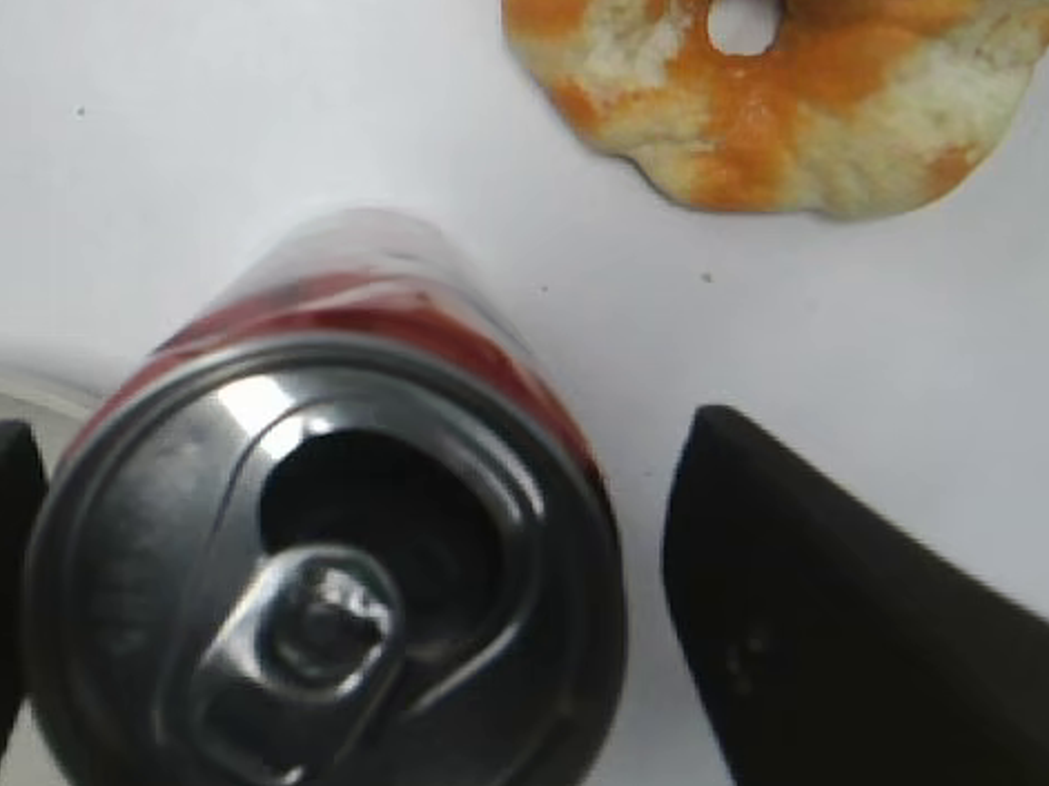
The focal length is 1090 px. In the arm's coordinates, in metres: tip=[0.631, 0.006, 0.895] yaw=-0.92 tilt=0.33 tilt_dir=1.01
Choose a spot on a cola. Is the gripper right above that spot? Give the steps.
Cola: pixel (326, 606)
Going straight down, the gripper lands at: (363, 507)
Gap right in the picture: about 0.000 m
Gap up in the picture: about 0.004 m
Picture right, in the arm's axes = (cos(yaw), sin(yaw)) = (cos(-0.92), sin(-0.92)) = (0.606, -0.796)
Picture up, in the arm's axes = (-sin(yaw), cos(yaw)) = (0.796, 0.606)
Move = gap right * picture right + gap up * picture up = 0.000 * (0.606, -0.796) + 0.004 * (0.796, 0.606) = (0.003, 0.002) m
Goal = tip + move = (0.631, 0.006) + (0.003, 0.002) = (0.634, 0.008) m
Length of the move = sqrt(0.003^2 + 0.002^2) = 0.004 m
Lined up (within 0.02 m)? 0.004 < 0.02, so yes
